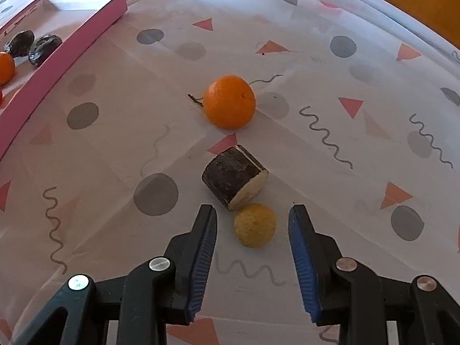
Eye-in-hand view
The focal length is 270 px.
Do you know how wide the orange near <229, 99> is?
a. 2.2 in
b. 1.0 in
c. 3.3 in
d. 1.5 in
d. 1.5 in
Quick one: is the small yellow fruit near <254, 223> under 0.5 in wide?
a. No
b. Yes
a. No
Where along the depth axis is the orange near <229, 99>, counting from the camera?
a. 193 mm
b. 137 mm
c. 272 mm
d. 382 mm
a. 193 mm
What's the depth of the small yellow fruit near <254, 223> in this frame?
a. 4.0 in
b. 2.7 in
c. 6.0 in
c. 6.0 in
